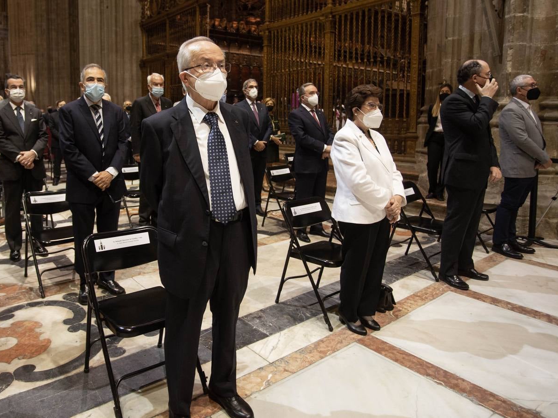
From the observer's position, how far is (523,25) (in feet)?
18.7

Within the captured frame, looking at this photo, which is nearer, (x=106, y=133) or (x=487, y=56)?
(x=106, y=133)

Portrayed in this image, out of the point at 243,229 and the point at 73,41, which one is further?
the point at 73,41

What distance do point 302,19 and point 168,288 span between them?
28.2 ft

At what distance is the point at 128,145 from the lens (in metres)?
4.10

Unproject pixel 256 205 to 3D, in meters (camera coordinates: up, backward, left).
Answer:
(0.06, -7.08, 0.33)

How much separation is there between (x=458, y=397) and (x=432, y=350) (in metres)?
0.52

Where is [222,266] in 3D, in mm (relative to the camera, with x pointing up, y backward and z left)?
(-263, -2149, 254)

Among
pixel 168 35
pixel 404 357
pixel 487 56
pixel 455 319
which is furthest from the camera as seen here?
pixel 168 35

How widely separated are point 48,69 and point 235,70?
1007 cm

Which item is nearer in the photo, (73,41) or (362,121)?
(362,121)

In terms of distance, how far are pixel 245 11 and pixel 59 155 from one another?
769cm

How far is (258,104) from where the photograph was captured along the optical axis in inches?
274

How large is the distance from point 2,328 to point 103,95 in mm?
1973

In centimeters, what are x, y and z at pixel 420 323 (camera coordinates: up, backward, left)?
(-84, -345, -104)

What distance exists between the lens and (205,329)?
334 centimetres

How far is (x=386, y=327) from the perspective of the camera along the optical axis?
338cm

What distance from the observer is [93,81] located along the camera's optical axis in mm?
3730

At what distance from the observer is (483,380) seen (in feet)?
8.91

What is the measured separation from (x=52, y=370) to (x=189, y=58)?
201 cm

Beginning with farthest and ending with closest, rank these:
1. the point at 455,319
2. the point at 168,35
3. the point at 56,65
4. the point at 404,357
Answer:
the point at 56,65 → the point at 168,35 → the point at 455,319 → the point at 404,357

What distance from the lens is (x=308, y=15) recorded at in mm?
9411

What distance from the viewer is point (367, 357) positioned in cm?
295
